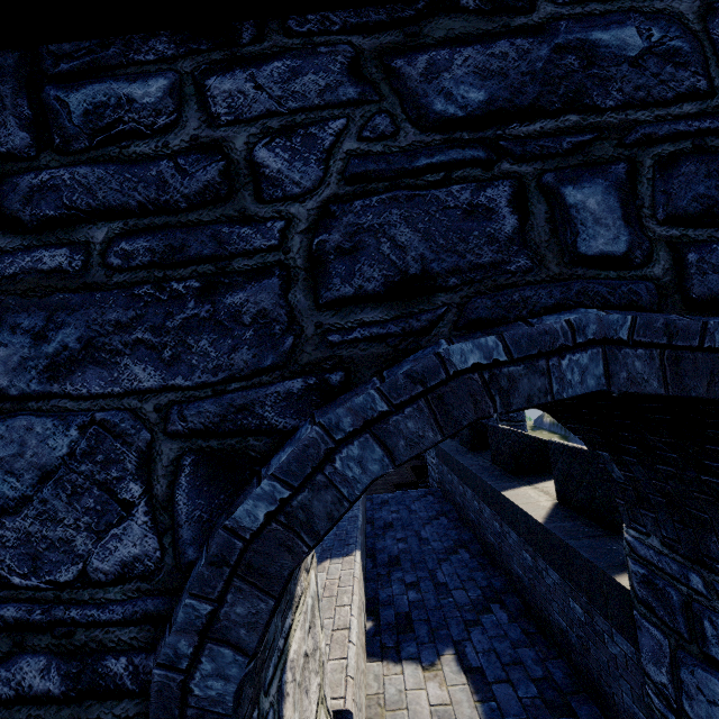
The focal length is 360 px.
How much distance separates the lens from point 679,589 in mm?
2705

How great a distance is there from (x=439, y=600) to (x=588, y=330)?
663 centimetres

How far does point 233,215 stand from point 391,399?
3.22 ft

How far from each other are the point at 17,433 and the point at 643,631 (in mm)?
4693

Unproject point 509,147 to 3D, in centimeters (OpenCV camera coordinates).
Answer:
(61, -86, 146)

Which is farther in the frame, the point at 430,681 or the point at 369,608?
the point at 369,608

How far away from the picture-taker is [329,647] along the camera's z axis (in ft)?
12.8

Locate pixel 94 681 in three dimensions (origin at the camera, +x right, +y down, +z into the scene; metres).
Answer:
(-0.97, 1.18, 1.32)

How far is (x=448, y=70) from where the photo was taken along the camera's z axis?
150 centimetres

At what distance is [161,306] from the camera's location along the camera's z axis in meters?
1.44

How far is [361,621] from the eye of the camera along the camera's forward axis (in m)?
4.96

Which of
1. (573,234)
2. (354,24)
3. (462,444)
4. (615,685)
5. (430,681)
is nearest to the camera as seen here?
(573,234)

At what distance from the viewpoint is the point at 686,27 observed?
150cm

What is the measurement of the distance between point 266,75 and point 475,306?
1.30 meters

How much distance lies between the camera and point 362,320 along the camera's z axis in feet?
4.64

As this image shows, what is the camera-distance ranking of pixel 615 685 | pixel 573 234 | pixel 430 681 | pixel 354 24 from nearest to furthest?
pixel 573 234
pixel 354 24
pixel 615 685
pixel 430 681

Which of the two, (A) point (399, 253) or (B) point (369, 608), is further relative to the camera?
(B) point (369, 608)

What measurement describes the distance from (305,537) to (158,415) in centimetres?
73

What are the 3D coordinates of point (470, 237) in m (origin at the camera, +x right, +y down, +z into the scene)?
(0.44, -0.49, 1.43)

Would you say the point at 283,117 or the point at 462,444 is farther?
the point at 462,444

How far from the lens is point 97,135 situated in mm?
1508

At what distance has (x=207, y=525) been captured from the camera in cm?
136

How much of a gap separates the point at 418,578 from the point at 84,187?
310 inches
